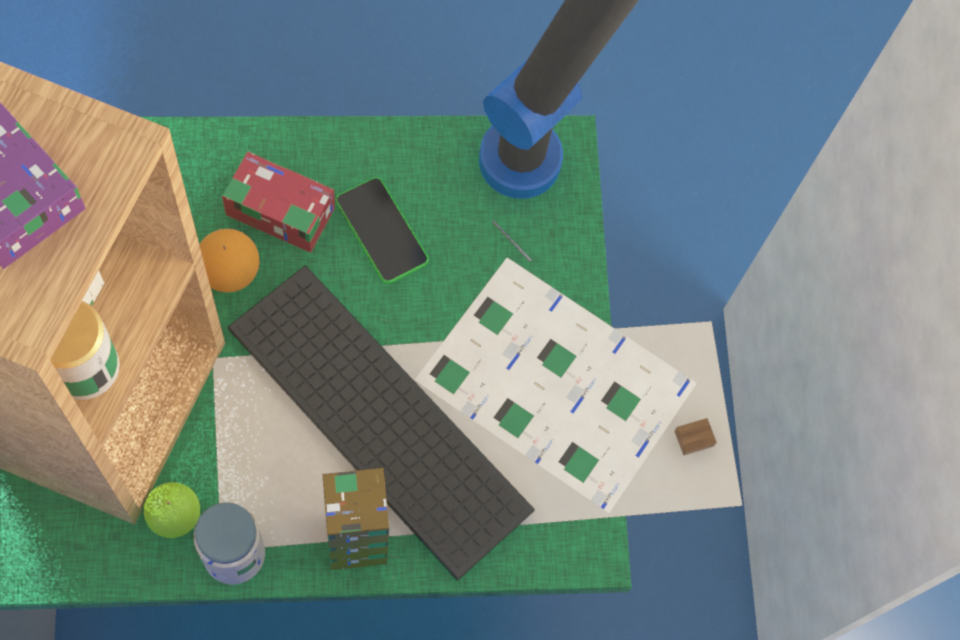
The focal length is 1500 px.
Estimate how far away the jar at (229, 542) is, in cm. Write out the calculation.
True size ≈ 7.2 cm
Edge pixels: (200, 557), (258, 528)
Apparent size = √((258 − 200)² + (557 − 528)²) = 65 px
Distance = focal length × true size ÷ apparent size = 1500 × 7.2 ÷ 65 = 166.2 cm
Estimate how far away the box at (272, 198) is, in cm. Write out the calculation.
True size ≈ 13.3 cm
Edge pixels: (231, 180), (326, 222)
Apparent size = √((326 − 231)² + (222 − 180)²) = 104 px
Distance = focal length × true size ÷ apparent size = 1500 × 13.3 ÷ 104 = 191.8 cm
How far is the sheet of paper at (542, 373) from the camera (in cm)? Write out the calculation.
True size ≈ 29.6 cm
Edge pixels: (461, 318), (652, 448)
Apparent size = √((652 − 461)² + (448 − 318)²) = 231 px
Distance = focal length × true size ÷ apparent size = 1500 × 29.6 ÷ 231 = 192.2 cm
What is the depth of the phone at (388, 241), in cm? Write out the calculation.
True size ≈ 14.3 cm
Edge pixels: (355, 186), (408, 274)
Apparent size = √((408 − 355)² + (274 − 186)²) = 103 px
Distance = focal length × true size ÷ apparent size = 1500 × 14.3 ÷ 103 = 208.3 cm
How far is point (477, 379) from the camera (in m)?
1.919
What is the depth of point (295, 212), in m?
1.920
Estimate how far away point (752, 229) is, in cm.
289.3
